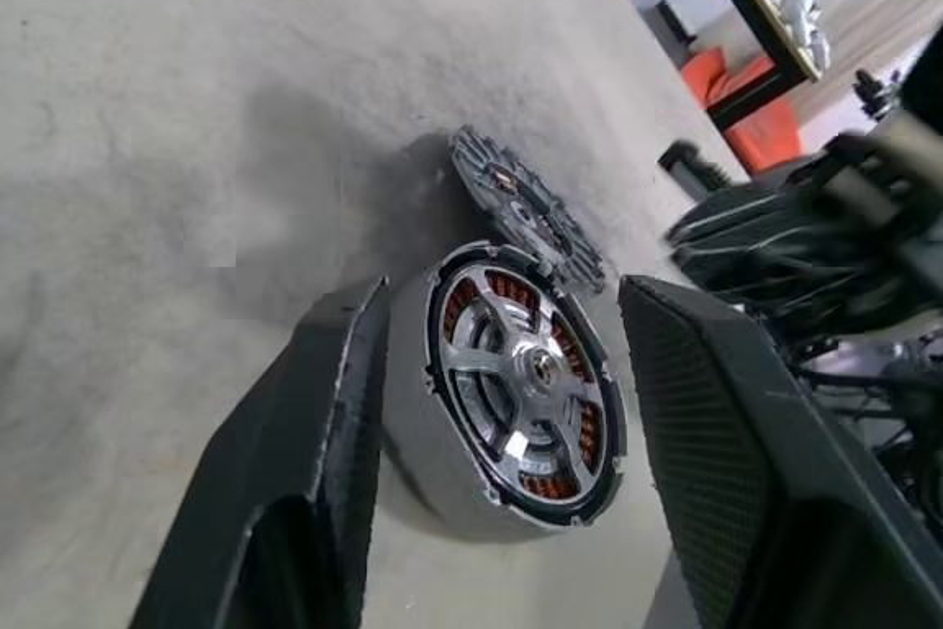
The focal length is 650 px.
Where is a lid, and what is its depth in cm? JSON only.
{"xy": [526, 207], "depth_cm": 24.8}
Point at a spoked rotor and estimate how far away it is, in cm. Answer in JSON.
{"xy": [523, 375], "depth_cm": 17.4}
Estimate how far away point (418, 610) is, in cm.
14.1
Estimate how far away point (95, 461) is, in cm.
11.3
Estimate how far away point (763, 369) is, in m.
0.070
